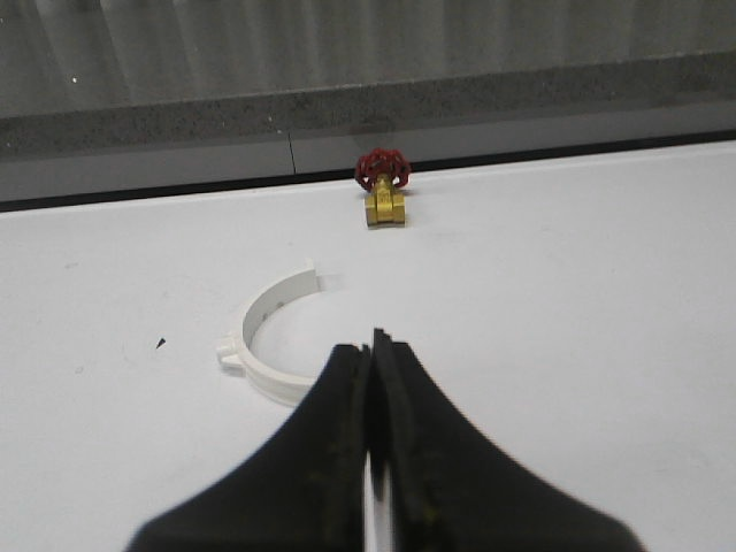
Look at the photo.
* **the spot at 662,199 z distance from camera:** 486 millimeters.
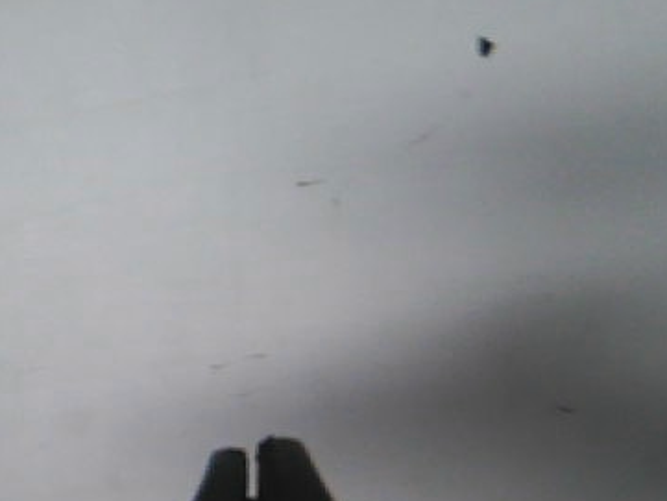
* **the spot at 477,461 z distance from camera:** 254 millimeters.
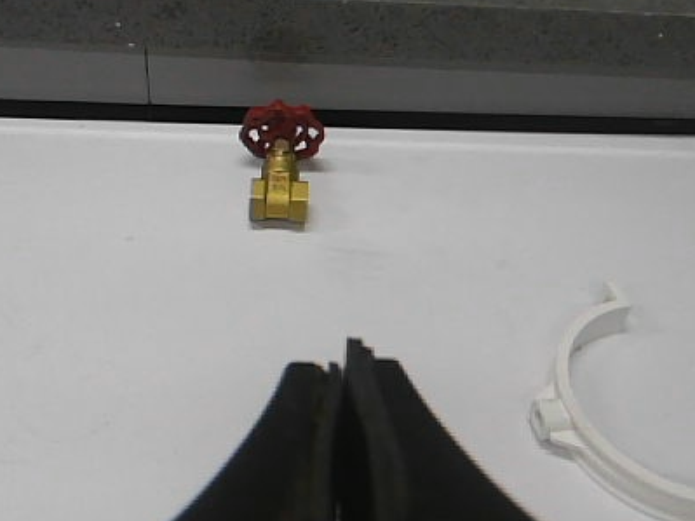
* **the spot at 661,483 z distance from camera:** 373 millimeters.
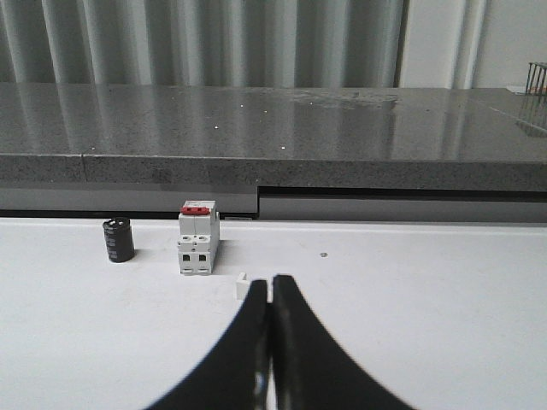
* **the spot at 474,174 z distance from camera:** 549 millimeters.
